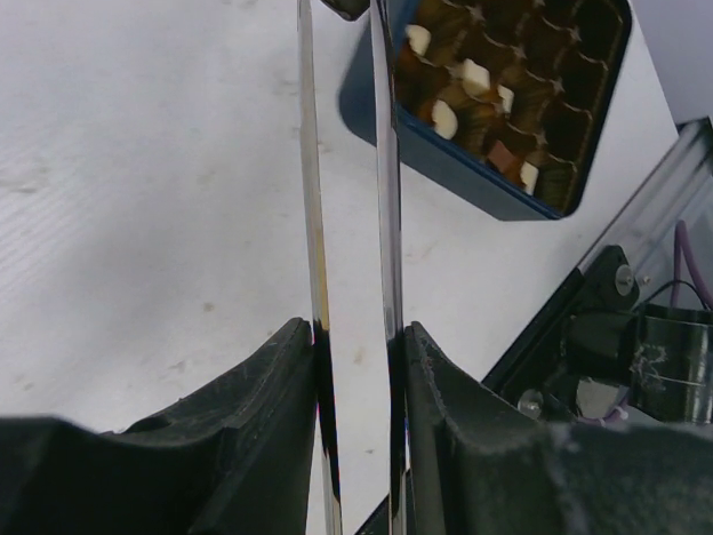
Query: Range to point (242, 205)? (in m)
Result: 0.298
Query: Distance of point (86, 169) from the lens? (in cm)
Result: 25.8
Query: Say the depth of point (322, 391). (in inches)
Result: 5.3
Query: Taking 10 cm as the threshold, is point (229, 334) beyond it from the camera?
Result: Yes.
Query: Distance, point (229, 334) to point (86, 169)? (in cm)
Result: 11.7
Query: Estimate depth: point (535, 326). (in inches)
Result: 16.8
